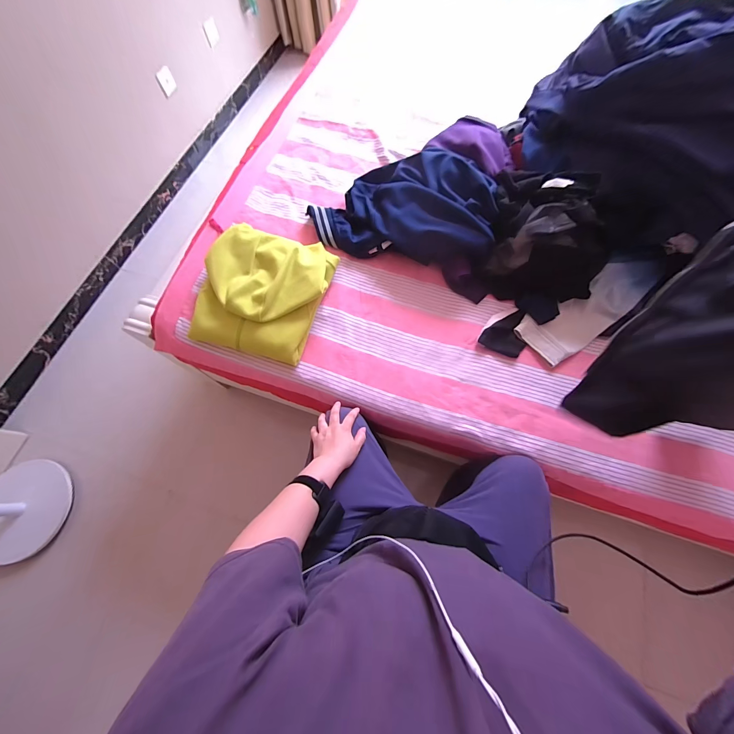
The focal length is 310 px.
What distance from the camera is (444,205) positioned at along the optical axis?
751mm

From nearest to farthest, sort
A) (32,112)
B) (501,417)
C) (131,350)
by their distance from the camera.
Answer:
(501,417) < (32,112) < (131,350)

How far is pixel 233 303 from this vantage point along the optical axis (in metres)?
0.712

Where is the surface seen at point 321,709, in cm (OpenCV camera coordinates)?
(-2.8, 20.8, 18.8)

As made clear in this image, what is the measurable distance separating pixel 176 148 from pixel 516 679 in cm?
218.4

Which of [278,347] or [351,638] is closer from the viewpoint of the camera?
[351,638]

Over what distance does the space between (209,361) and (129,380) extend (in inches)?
46.28

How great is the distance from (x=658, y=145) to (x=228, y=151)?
196.4 centimetres

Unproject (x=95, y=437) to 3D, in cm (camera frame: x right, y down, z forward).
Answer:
(-136.4, 35.6, 155.7)

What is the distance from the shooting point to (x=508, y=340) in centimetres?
75.0

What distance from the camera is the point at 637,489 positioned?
0.652m

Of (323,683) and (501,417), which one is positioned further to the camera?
(501,417)

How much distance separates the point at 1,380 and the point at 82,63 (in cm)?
124.2

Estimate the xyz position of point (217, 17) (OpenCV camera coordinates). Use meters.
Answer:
(-0.706, -1.651, 1.463)

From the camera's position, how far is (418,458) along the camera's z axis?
1.255 metres

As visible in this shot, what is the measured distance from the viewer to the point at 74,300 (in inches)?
53.34

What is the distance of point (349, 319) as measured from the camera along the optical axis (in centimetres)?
78.9

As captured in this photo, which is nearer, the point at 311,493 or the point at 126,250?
the point at 311,493

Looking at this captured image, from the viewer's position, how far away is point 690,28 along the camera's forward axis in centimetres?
59.3

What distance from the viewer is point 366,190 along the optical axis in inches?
34.10

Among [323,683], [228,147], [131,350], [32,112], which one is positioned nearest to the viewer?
[323,683]

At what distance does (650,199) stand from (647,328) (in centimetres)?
31.6

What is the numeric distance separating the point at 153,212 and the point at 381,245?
1.354 meters
